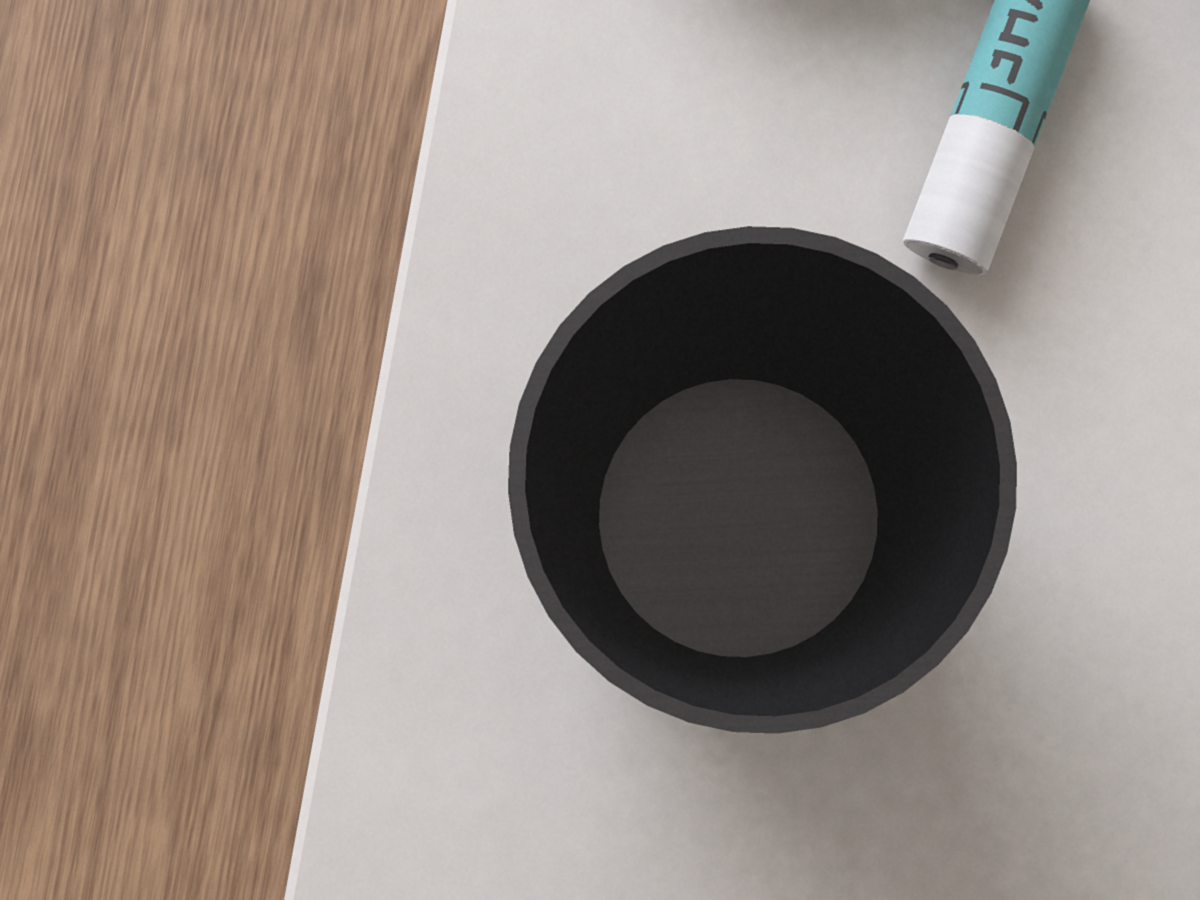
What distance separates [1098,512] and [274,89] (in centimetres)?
97.7

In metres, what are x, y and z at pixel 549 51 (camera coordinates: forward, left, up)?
(0.644, 0.010, 0.083)

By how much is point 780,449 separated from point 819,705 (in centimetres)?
9.8

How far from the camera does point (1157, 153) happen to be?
2.108ft

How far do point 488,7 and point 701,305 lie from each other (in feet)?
0.332

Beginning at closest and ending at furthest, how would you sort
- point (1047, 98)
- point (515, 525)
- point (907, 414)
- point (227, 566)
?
point (515, 525) → point (907, 414) → point (1047, 98) → point (227, 566)

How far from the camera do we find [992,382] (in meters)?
0.546

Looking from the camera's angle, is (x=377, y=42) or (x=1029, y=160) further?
(x=377, y=42)

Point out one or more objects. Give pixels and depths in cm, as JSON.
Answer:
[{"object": "cup", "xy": [762, 479], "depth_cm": 63.1}]

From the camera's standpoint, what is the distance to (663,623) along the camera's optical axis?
24.73 inches

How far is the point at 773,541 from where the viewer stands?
0.630 meters

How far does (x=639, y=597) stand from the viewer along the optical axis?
62.9 cm

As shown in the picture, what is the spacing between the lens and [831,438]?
24.89 inches

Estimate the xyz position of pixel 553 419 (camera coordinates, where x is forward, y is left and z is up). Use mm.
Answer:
(563, 8, 6)

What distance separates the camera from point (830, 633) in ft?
2.026

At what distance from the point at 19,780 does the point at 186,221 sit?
0.944 feet

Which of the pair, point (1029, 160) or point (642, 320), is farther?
point (1029, 160)

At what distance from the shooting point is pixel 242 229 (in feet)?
5.078
